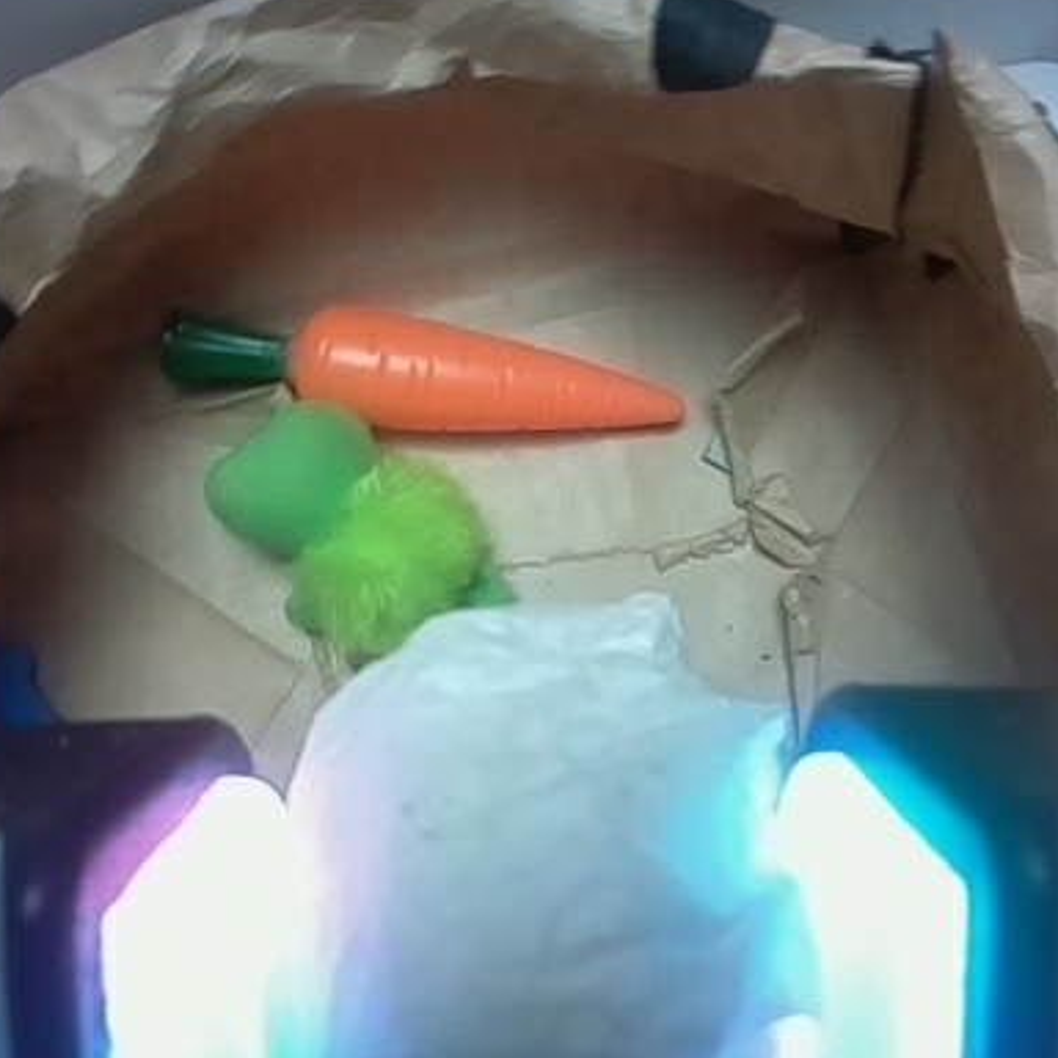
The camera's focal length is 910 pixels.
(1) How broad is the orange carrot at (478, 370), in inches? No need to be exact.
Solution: around 1 inch
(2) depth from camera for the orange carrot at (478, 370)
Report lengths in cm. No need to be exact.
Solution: around 25 centimetres
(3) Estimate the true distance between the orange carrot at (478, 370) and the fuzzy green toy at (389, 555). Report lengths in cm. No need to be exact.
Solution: around 6 centimetres
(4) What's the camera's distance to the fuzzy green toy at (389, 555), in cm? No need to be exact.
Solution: around 22 centimetres
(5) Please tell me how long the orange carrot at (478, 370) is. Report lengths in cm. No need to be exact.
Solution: around 10 centimetres
